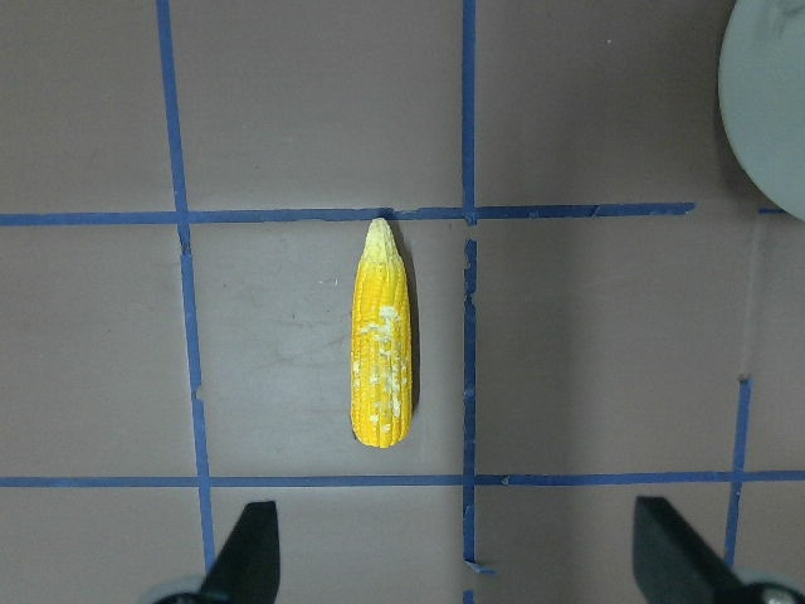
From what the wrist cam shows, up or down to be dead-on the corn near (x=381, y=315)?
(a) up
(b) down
(a)
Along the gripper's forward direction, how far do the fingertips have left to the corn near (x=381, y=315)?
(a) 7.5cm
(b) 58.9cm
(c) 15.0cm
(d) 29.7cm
(d)
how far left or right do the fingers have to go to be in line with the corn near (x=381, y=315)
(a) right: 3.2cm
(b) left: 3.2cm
(b)
